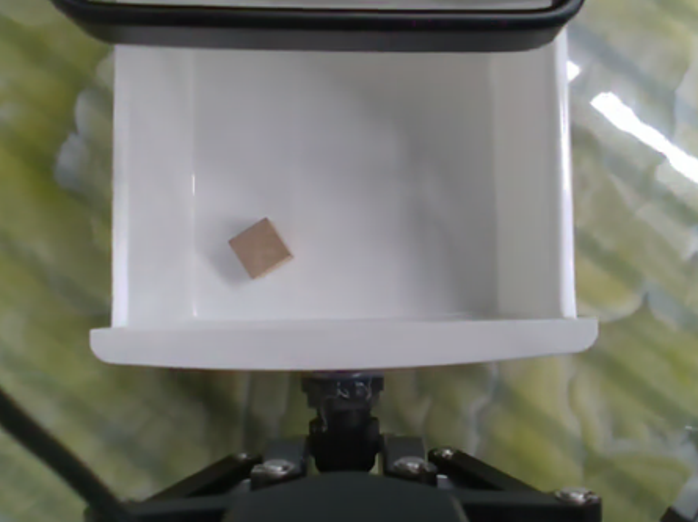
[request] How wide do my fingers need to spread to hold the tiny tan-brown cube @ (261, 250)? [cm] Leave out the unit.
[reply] 1.9
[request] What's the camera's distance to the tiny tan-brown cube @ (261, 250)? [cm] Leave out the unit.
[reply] 28.8
